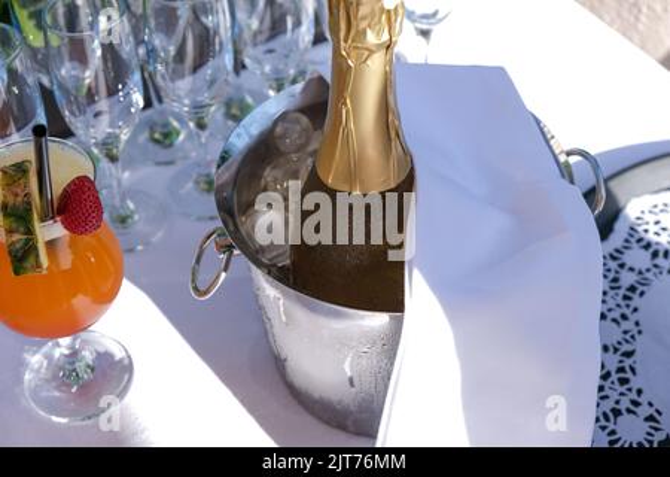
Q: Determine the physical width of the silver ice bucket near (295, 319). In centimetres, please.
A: 22.4 cm.
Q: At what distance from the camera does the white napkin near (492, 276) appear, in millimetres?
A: 893 mm.
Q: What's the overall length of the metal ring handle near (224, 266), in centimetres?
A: 4.8 cm.
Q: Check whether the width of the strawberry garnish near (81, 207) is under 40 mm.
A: Yes.
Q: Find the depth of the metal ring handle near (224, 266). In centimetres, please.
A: 93.2 cm.
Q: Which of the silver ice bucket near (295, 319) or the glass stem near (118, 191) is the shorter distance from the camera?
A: The silver ice bucket.
